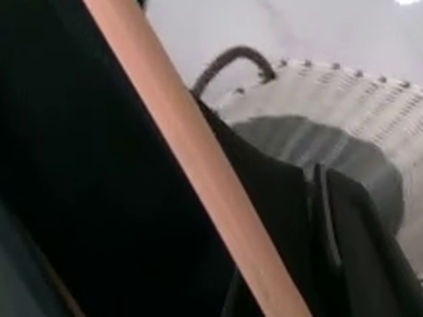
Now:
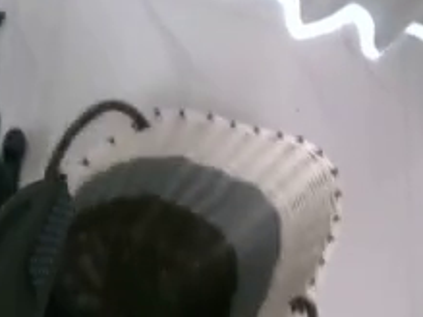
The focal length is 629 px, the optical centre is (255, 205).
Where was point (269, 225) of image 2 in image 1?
[390, 186]
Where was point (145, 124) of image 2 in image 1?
[272, 75]
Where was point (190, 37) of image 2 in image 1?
[291, 8]
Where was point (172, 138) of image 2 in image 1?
[297, 91]
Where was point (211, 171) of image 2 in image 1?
[330, 130]
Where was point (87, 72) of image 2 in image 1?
[192, 46]
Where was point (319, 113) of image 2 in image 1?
out of view
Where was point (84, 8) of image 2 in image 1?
out of view
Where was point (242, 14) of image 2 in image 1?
out of view
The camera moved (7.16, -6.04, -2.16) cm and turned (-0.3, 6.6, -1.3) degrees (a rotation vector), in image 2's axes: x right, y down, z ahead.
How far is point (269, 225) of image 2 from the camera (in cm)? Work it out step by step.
In image 1: (390, 186)
Lens distortion: small
Without the rotation = (390, 186) rotated by (0.3, -6.6, 1.3) degrees = (316, 185)
Disparity in x = 316 - 269 = 47 px
Pixels from centre = 316 - 255 = 61 px
Depth = (focal length * move right - pixels from centre * move ahead) / disparity = (629 * 7.16 - 61 * (-2.16)) / 47 = (4503.64 - (-131.76)) / 47 = 4635.4 / 47 = 98.6 cm
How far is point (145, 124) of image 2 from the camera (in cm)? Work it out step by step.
In image 1: (272, 75)
Lens distortion: small
Without the rotation = (272, 75) rotated by (0.3, -6.6, 1.3) degrees = (202, 71)
Disparity in x = 202 - 145 = 57 px
Pixels from centre = 202 - 255 = -53 px
Depth = (focal length * move right - pixels from centre * move ahead) / disparity = (629 * 7.16 - (-53) * (-2.16)) / 57 = (4503.64 - 114.48) / 57 = 4389.16 / 57 = 77.0 cm
